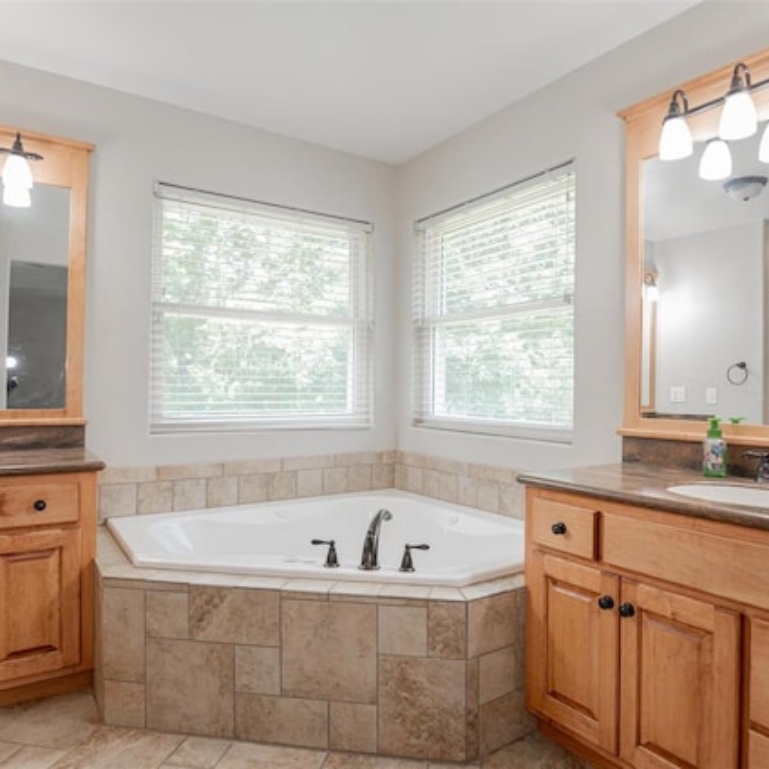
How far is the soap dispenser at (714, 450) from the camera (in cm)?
209.4
